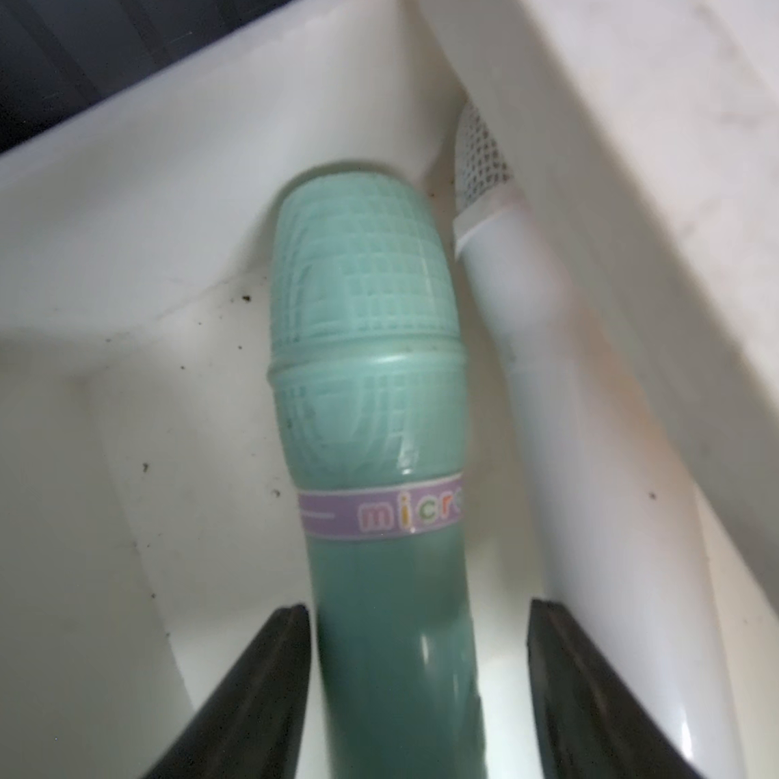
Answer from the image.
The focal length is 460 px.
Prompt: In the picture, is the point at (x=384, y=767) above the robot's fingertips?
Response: No.

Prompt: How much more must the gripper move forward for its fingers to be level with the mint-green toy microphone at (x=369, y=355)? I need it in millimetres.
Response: Approx. 16 mm.

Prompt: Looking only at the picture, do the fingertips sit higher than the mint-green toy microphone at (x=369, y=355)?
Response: No.

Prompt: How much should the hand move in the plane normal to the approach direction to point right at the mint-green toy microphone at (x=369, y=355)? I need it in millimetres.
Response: Left: 8 mm; up: 51 mm.

